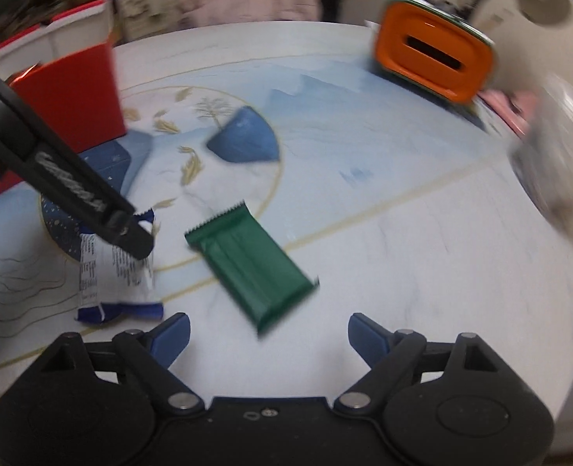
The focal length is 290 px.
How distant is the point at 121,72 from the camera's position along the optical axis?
32.6 centimetres

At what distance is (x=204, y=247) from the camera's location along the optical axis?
0.642ft

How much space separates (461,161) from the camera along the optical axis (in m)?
0.329

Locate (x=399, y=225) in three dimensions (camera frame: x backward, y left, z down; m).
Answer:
(-0.249, -0.102, -0.008)

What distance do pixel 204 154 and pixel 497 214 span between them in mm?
343

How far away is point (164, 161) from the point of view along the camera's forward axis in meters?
0.245

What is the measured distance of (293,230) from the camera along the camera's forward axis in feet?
0.747

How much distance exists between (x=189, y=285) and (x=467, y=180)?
1.095ft

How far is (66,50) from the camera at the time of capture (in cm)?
30.4

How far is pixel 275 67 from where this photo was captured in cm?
36.7

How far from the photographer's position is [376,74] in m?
0.414

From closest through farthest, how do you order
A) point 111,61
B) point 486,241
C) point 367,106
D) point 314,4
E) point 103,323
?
point 103,323 → point 111,61 → point 486,241 → point 367,106 → point 314,4

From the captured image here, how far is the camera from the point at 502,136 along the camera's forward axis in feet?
1.374

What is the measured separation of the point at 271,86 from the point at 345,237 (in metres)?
0.224

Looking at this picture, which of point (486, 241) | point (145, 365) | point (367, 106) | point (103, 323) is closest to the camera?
point (145, 365)

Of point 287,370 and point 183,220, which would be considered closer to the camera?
point 287,370

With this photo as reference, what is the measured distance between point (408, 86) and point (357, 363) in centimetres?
44.0

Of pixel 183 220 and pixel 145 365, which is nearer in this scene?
pixel 145 365

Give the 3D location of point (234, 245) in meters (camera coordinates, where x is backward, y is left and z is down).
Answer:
(-0.201, 0.036, 0.008)

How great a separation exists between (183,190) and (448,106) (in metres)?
0.454

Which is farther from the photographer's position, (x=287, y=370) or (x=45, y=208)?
(x=45, y=208)

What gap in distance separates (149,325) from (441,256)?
0.248 metres

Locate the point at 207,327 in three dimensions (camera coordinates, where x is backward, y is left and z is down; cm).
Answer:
(-17.8, 5.1, 6.1)
